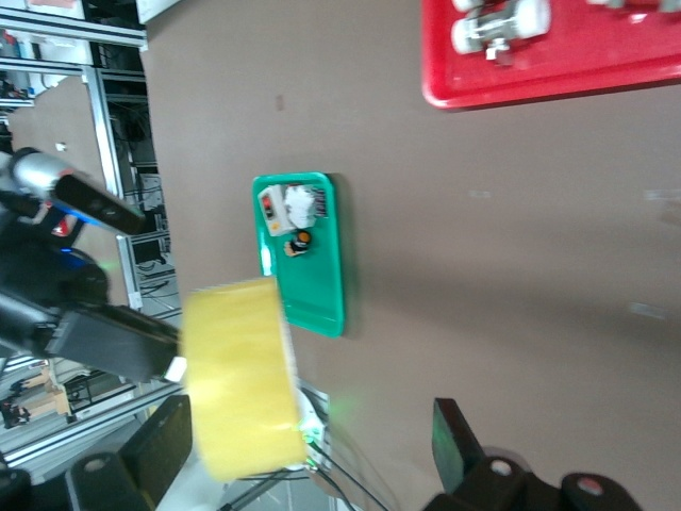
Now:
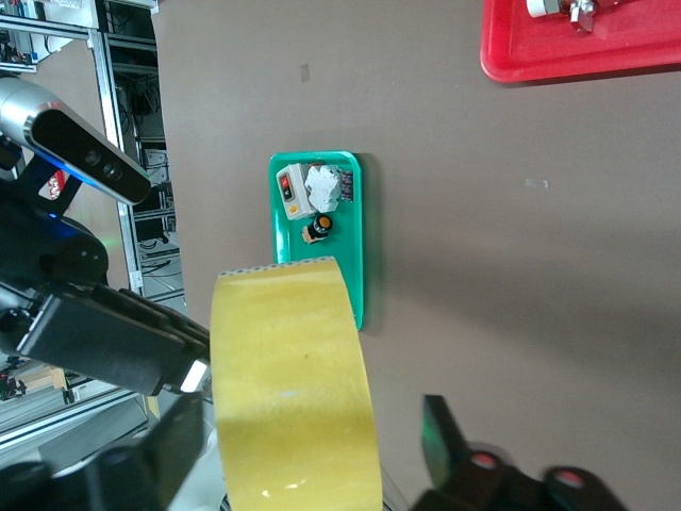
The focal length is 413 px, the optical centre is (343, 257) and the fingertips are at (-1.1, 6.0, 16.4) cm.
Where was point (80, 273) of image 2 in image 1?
[89, 294]
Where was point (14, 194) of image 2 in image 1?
[36, 235]
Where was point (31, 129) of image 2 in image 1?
[54, 189]
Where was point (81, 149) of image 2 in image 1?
[87, 199]
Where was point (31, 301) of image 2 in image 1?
[55, 316]
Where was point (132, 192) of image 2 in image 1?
[128, 227]
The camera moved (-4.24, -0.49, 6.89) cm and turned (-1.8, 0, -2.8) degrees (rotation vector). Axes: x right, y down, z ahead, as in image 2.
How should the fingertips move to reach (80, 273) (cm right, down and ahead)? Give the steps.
Match in image 1: (89, 294)
Lens distortion: small, but there's too little parallax to triangulate reliably
Estimated depth: about 23.5 cm
Right of the camera = (x - centre x) * depth / focal length = (80 - 343) * 23.5 / 413 = -15.0 cm
Down from the camera = (y - centre y) * depth / focal length = (273 - 257) * 23.5 / 413 = 0.9 cm
From the fingertips = (right, down, depth) - fingertips = (-15.0, 0.9, 23.5) - (-1.1, 6.0, 16.4) = (-13.9, -5.1, 7.1) cm
If I closed now, would that point be between the fingertips? no
